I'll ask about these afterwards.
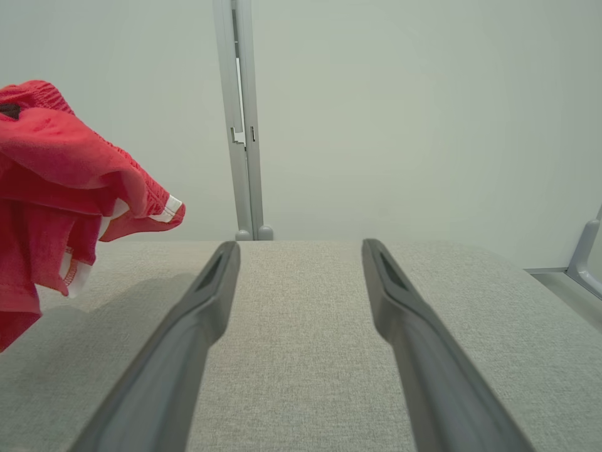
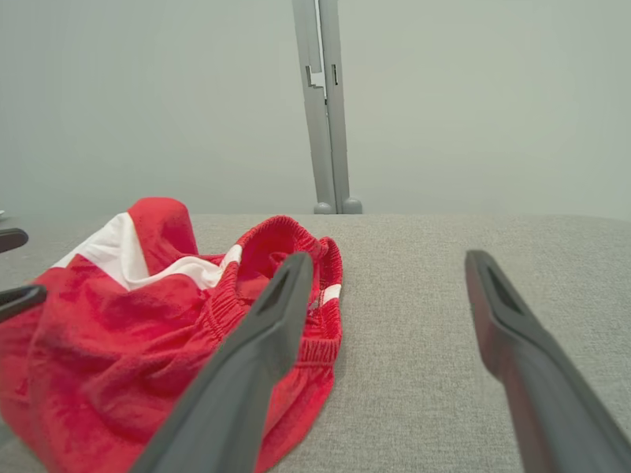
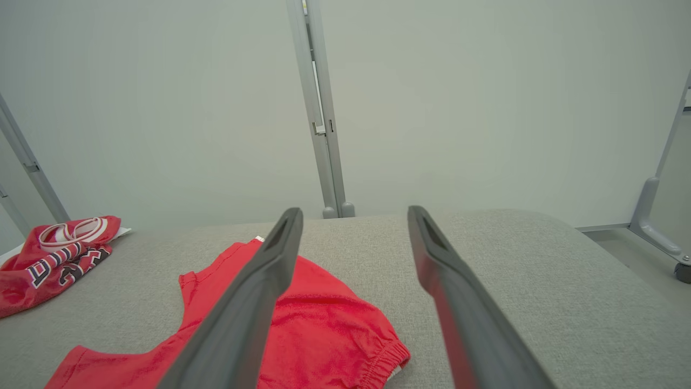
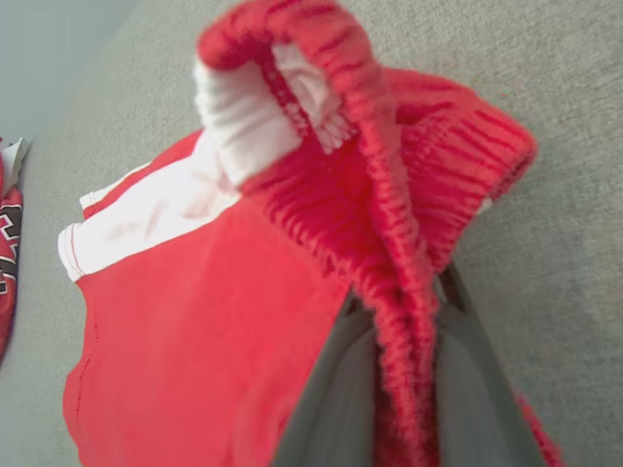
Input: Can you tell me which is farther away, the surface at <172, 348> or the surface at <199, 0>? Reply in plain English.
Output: When the surface at <172, 348> and the surface at <199, 0> are compared by camera distance, the farther is the surface at <199, 0>.
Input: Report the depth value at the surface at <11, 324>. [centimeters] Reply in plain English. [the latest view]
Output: The z-distance from the camera to the surface at <11, 324> is 46.1 centimeters.
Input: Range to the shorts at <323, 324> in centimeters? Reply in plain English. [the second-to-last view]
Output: The shorts at <323, 324> sit 26.0 centimeters from the camera.
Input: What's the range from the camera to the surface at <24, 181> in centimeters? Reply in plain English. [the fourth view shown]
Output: The surface at <24, 181> appears at a camera distance of 50.6 centimeters.
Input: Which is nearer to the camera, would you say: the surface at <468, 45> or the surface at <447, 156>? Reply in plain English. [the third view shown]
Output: Weighing the surface at <468, 45> against the surface at <447, 156> for camera distance, the nearer is the surface at <468, 45>.
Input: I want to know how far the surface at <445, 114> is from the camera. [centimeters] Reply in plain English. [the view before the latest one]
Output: In camera coordinates, the surface at <445, 114> has a depth of 68.8 centimeters.
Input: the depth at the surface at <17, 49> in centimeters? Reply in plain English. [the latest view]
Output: From the lens, the surface at <17, 49> is about 77.7 centimeters away.
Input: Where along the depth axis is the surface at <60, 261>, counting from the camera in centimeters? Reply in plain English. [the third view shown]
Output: The camera is separated from the surface at <60, 261> by 38.2 centimeters.
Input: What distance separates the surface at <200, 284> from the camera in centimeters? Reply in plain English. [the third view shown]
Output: The picture puts the surface at <200, 284> at a depth of 34.2 centimeters.
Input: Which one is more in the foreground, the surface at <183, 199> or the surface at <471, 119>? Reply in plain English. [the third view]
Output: Between the surface at <183, 199> and the surface at <471, 119>, the one more in the foreground is the surface at <471, 119>.
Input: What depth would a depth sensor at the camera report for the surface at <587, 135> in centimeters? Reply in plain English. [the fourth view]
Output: The camera is separated from the surface at <587, 135> by 10.2 centimeters.
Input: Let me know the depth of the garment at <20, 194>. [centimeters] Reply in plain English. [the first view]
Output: The garment at <20, 194> has a depth from the camera of 17.0 centimeters.
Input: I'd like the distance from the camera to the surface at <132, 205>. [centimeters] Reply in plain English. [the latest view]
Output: The distance between the lens and the surface at <132, 205> is 24.4 centimeters.
